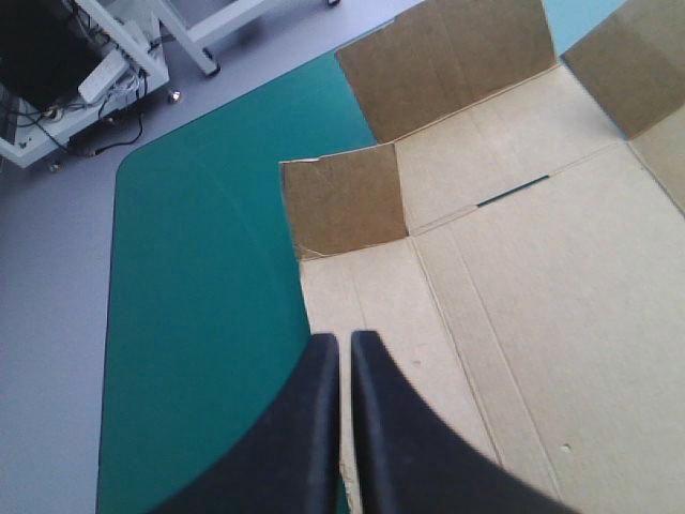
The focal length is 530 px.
**Could you work out the distance between point [272, 159] and point [656, 100] (cm)? Round it. Say it as you would aloud.**
Thirty-five centimetres.

**What's the depth to point [214, 395] (cm)? Round it. Say it as you would aloud.**
Forty-five centimetres.

**distance point [154, 95] and point [33, 375]
Report lengths in cm. Round it. Say it as you would aloud.**
One hundred fifteen centimetres.

**From this vantage point, how far off is point [41, 395] (cm)? Round it. Say it as you would aloud.**
One hundred sixty-six centimetres.

